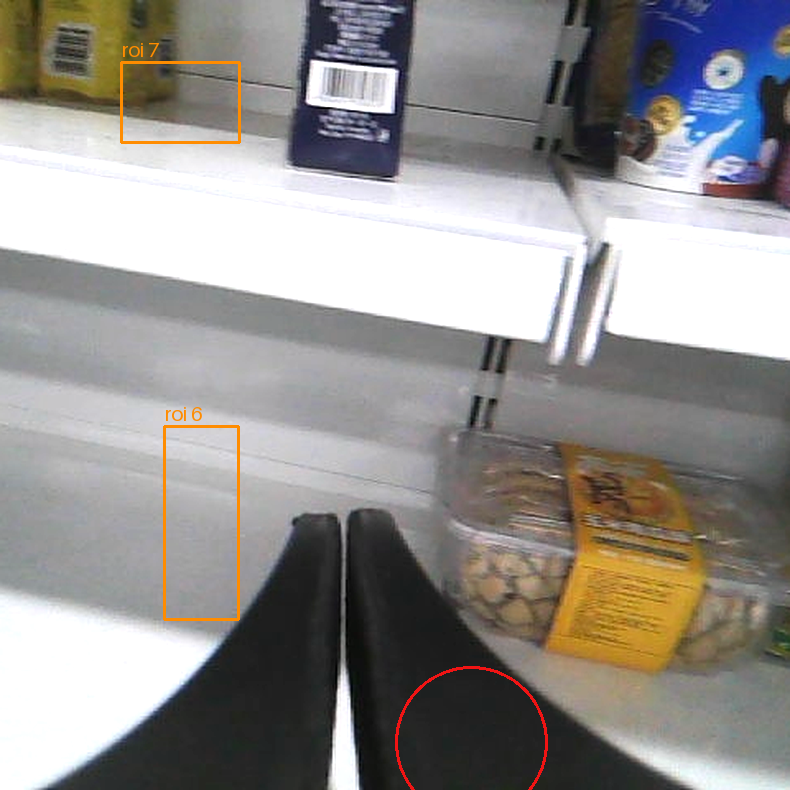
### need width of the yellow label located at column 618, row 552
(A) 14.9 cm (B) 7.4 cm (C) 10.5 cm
(B) 7.4 cm

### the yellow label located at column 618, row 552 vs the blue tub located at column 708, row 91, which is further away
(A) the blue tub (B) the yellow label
(B) the yellow label

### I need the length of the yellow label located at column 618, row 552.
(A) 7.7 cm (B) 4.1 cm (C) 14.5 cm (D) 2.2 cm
(C) 14.5 cm

